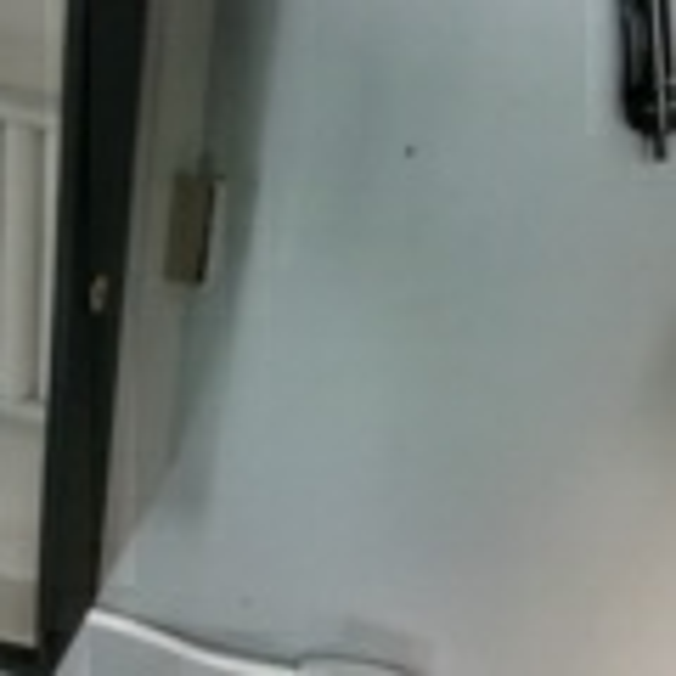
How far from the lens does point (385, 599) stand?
381 millimetres

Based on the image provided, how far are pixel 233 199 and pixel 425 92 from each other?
0.08 meters

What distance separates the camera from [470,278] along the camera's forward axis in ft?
1.03

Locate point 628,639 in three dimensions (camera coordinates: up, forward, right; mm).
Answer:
(-120, 376, 114)

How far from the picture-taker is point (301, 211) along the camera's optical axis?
0.31 m

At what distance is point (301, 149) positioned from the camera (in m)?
0.30

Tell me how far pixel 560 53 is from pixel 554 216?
0.176 ft

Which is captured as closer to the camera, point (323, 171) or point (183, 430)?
point (323, 171)

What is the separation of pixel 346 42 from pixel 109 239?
4.57 inches

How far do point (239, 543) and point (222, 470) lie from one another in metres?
0.04

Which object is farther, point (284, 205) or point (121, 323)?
point (284, 205)

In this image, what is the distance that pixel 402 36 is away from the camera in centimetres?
28.6

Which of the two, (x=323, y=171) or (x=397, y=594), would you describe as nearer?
(x=323, y=171)

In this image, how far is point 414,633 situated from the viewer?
387 millimetres

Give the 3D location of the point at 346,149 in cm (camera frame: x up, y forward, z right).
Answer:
(7.6, 30.2, -0.7)

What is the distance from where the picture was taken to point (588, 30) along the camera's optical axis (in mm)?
277

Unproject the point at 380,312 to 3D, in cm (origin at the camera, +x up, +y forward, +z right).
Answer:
(2.0, 32.5, 0.6)

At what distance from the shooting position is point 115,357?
0.25m

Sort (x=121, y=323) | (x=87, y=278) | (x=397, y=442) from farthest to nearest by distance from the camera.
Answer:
(x=397, y=442)
(x=121, y=323)
(x=87, y=278)

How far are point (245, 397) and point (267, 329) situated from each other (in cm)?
3.2

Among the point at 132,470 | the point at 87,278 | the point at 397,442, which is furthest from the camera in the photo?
the point at 397,442

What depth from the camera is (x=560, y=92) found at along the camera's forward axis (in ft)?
0.94

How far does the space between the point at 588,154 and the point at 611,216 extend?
0.02 metres
